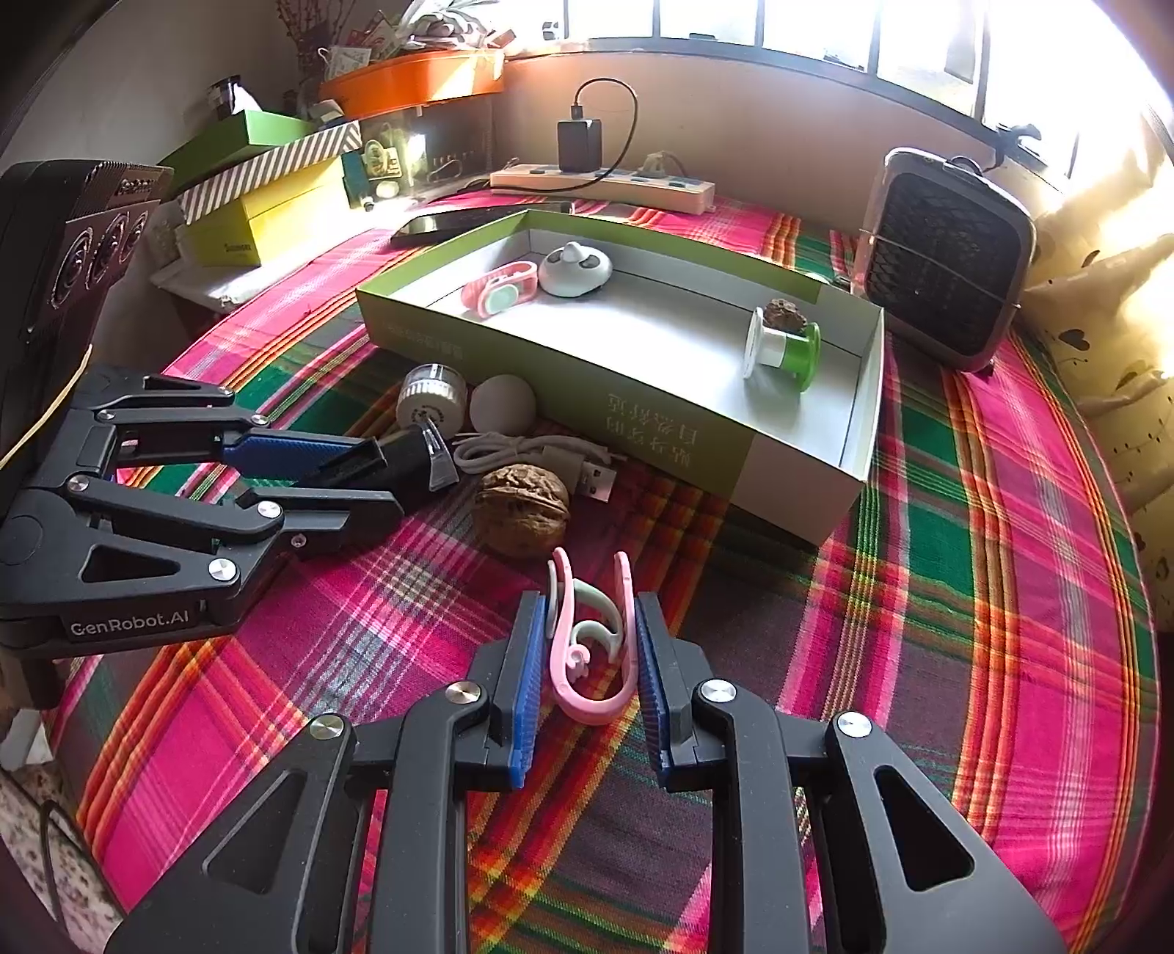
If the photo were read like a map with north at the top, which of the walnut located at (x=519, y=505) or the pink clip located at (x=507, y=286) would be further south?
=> the walnut
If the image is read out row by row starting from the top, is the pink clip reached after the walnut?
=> no
